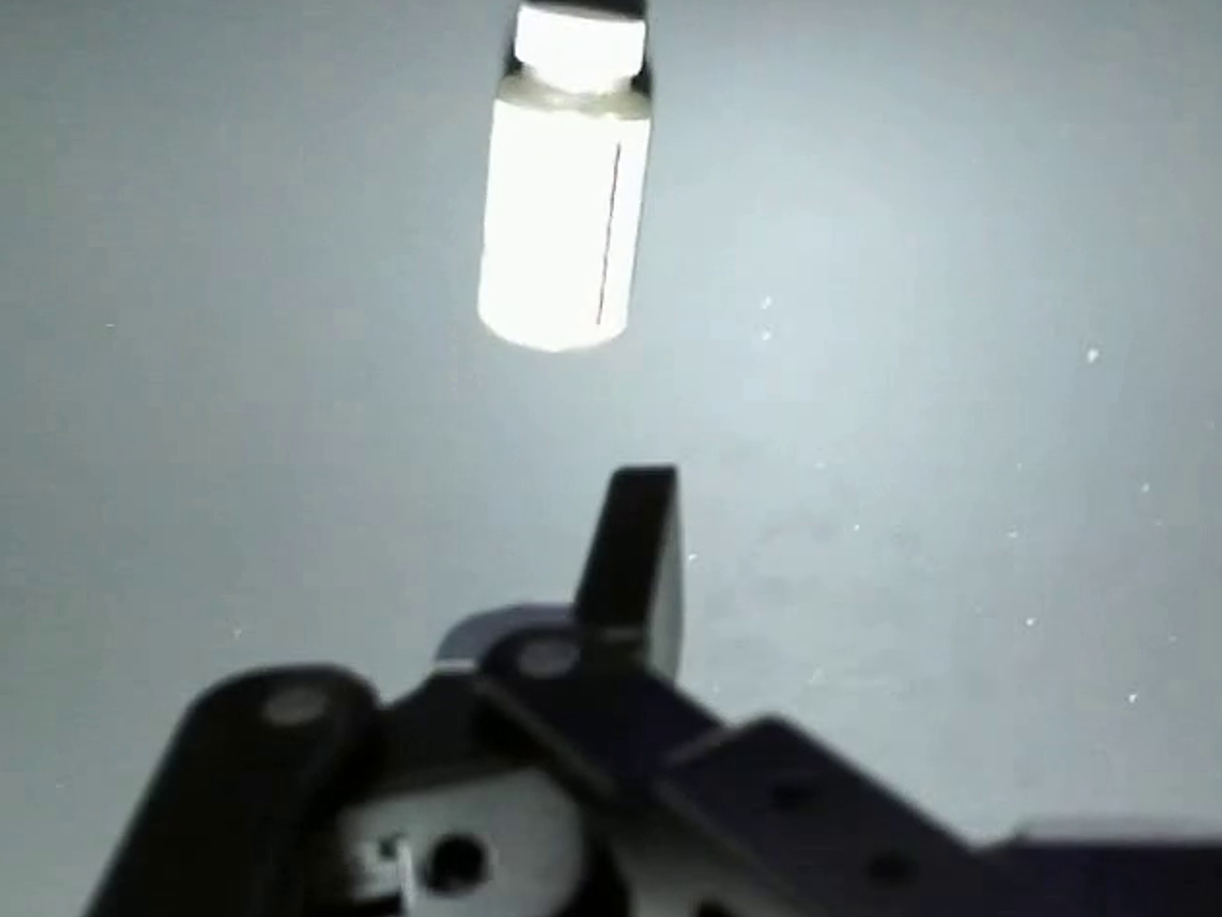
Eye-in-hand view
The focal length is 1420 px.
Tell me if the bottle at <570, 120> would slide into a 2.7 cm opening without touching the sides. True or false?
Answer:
False
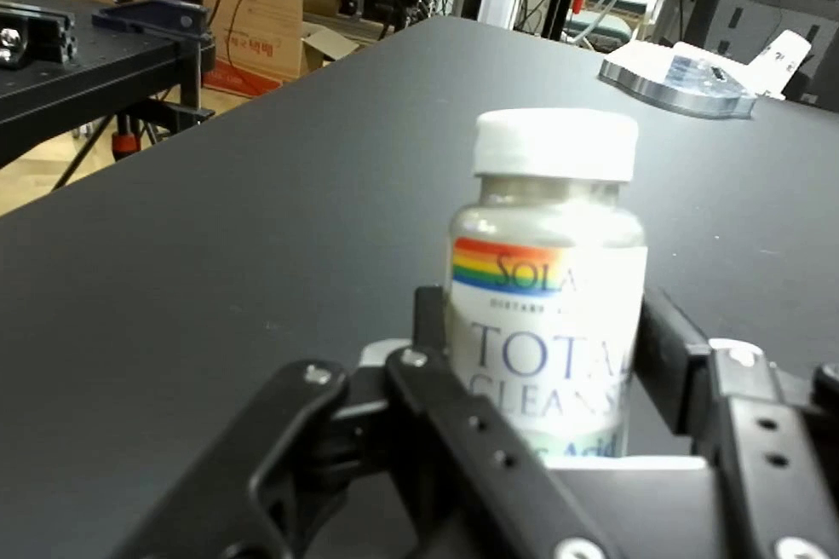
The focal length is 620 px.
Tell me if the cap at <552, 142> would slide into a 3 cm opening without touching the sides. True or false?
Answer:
True
